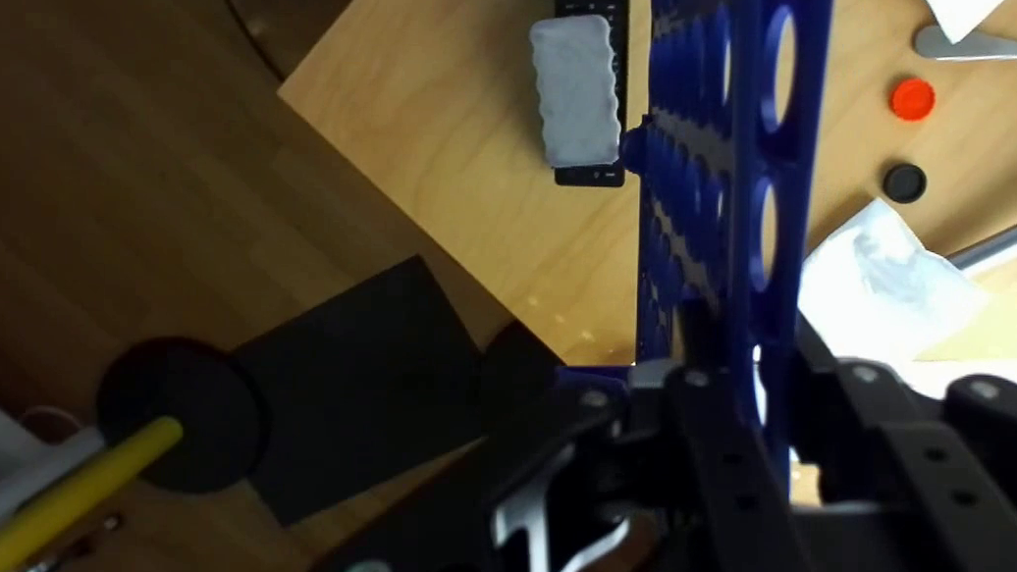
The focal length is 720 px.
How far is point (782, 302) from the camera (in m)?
0.139
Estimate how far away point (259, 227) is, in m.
1.391
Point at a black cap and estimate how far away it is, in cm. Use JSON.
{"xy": [905, 181], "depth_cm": 55.0}
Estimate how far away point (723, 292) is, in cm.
14.7
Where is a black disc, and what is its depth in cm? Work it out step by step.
Location: (177, 380)
Endpoints: (123, 354), (245, 476)
Apparent size = √((245 - 123)² + (476 - 354)²) = 173 px
True size ≈ 34.3 cm
Distance = focal length · true size / apparent size = 720 · 34.3 / 173 = 142.8 cm
